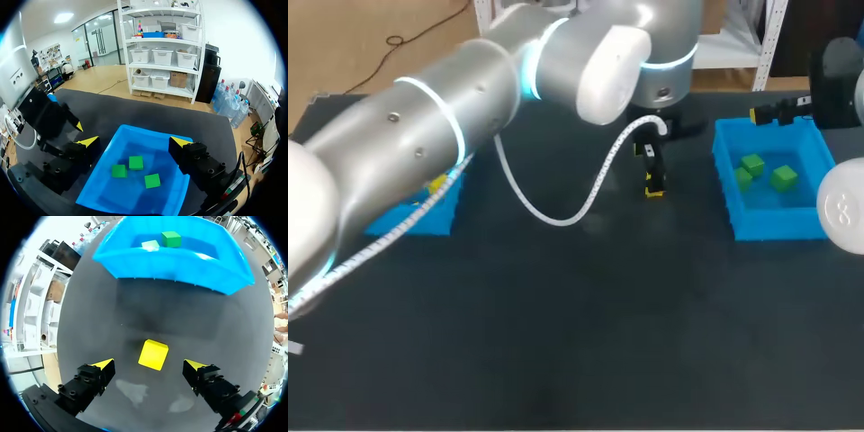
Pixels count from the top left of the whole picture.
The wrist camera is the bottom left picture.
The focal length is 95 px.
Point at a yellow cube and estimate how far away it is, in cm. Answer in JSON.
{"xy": [153, 355], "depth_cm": 11.2}
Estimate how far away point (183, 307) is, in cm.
14.0
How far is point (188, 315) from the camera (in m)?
0.138
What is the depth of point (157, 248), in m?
0.075
